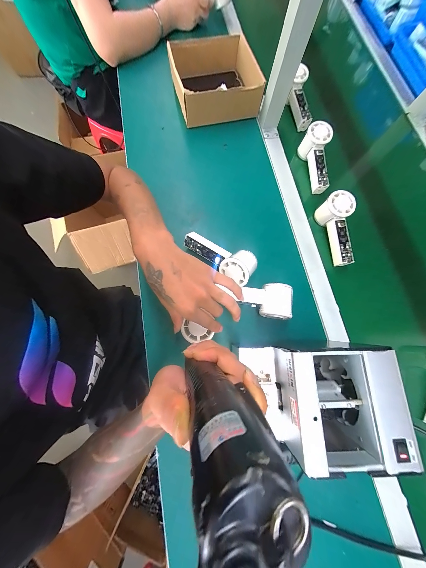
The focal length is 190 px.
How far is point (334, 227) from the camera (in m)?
0.363
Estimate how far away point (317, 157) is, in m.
0.401
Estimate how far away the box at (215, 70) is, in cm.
46.5
